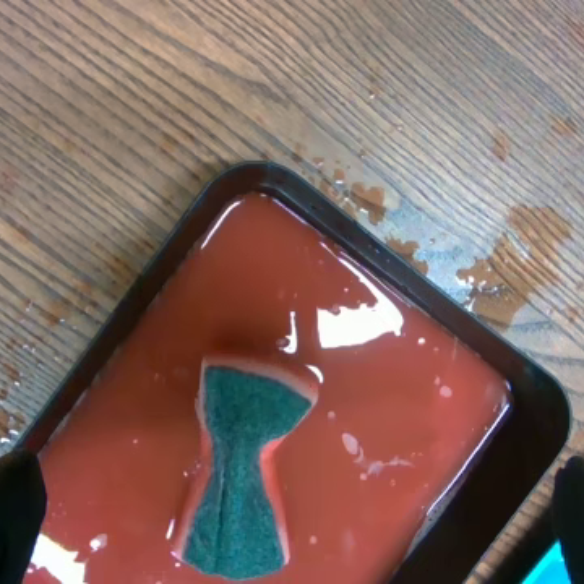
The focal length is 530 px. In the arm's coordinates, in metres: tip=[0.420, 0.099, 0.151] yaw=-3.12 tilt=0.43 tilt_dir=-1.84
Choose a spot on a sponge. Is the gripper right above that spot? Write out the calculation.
Sponge: pixel (257, 398)
Spot straight below the gripper: (254, 348)
Error right in the picture ~ 0.000 m
Error up in the picture ~ -0.017 m
Picture right, in the arm's axes = (cos(yaw), sin(yaw)) = (cos(-3.12), sin(-3.12)) = (-1.000, -0.022)
Picture up, in the arm's axes = (-sin(yaw), cos(yaw)) = (0.022, -1.000)
Move = error right * picture right + error up * picture up = 0.000 * (-1.000, -0.022) + (-0.017) * (0.022, -1.000) = (0.000, 0.017) m
Goal = tip + move = (0.420, 0.099) + (0.000, 0.017) = (0.420, 0.116) m
Distance to move = sqrt(0.000**2 + 0.017**2) = 0.017 m
Lined up (within 0.02 m)? 0.017 < 0.02, so yes
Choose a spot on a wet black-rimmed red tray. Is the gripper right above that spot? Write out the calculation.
Wet black-rimmed red tray: pixel (516, 456)
Spot straight below the gripper: (254, 348)
Error right in the picture ~ 0.125 m
Error up in the picture ~ -0.051 m
Picture right, in the arm's axes = (cos(yaw), sin(yaw)) = (cos(-3.12), sin(-3.12)) = (-1.000, -0.022)
Picture up, in the arm's axes = (-sin(yaw), cos(yaw)) = (0.022, -1.000)
Move = error right * picture right + error up * picture up = 0.125 * (-1.000, -0.022) + (-0.051) * (0.022, -1.000) = (-0.126, 0.048) m
Goal = tip + move = (0.420, 0.099) + (-0.126, 0.048) = (0.294, 0.147) m
Distance to move = sqrt((-0.126)**2 + 0.048**2) = 0.135 m
Lined up (within 0.02 m)? 0.135 >= 0.02, so no
